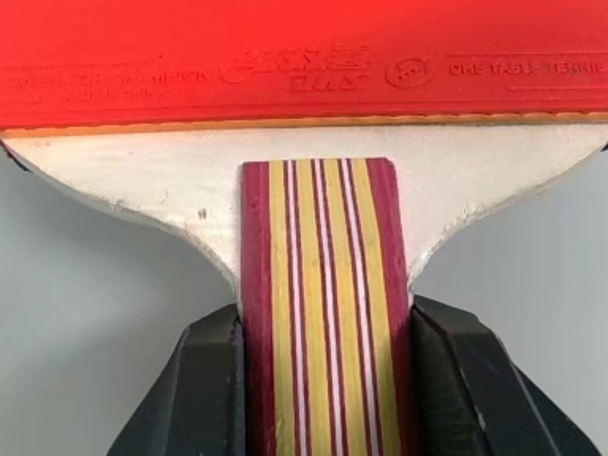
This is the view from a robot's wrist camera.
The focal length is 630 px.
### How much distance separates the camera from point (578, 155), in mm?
109 millimeters.

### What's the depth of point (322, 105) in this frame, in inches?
4.2 inches.

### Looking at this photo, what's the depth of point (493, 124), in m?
0.109 meters.

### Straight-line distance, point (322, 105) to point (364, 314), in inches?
1.6 inches.

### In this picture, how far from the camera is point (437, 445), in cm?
7.2 centimeters.

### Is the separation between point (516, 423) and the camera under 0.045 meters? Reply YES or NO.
NO.

